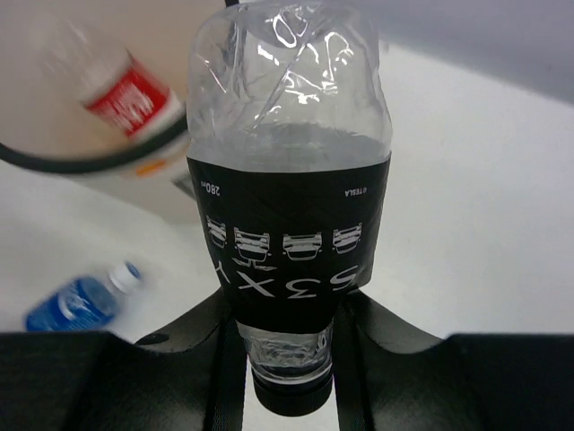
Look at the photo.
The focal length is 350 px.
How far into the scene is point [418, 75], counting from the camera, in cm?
48.6cm
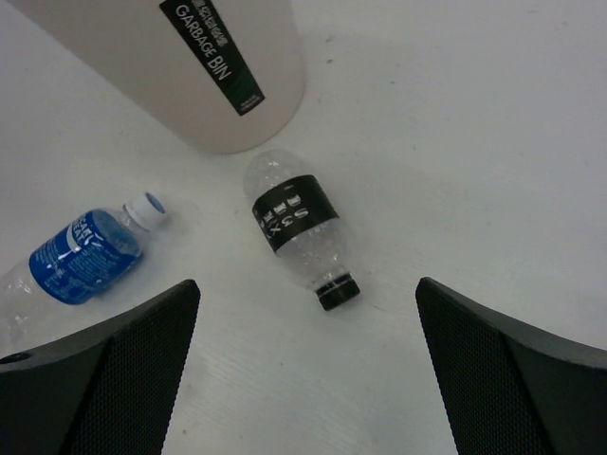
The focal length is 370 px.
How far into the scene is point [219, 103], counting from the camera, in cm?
29.6cm
